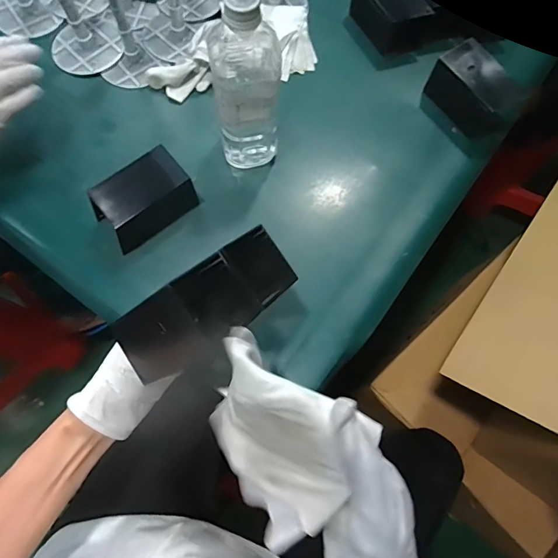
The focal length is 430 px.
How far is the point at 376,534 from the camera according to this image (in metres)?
0.245

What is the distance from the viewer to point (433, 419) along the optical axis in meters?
0.826

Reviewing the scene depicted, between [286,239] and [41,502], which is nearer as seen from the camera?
[41,502]

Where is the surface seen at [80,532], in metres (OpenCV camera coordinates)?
(-0.216, 0.275, 0.464)

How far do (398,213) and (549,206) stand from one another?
30.9 cm

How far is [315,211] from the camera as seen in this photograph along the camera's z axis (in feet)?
1.687

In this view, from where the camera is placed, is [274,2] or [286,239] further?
[274,2]

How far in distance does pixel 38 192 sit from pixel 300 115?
1.091 feet

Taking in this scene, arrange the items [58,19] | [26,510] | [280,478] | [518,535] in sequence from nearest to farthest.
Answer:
[280,478]
[26,510]
[58,19]
[518,535]

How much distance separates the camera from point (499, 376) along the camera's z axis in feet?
1.904

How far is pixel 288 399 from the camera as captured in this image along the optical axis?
27.4 centimetres

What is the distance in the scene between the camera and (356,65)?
581mm

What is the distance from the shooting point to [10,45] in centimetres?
43.8

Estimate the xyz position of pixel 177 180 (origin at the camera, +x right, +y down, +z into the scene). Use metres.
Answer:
(-0.105, -0.103, 0.443)

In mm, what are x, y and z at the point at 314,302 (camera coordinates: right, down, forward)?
(39, 25, 466)

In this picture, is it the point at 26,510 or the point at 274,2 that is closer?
the point at 26,510

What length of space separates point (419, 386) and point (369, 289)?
43.6cm

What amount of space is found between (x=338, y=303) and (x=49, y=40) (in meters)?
0.521

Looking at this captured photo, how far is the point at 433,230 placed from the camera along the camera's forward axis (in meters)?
0.507

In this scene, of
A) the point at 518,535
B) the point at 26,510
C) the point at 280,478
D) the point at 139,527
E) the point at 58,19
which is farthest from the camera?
the point at 518,535

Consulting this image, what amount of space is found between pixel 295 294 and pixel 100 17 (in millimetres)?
477

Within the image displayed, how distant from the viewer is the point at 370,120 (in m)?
0.559

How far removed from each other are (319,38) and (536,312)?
0.479 meters
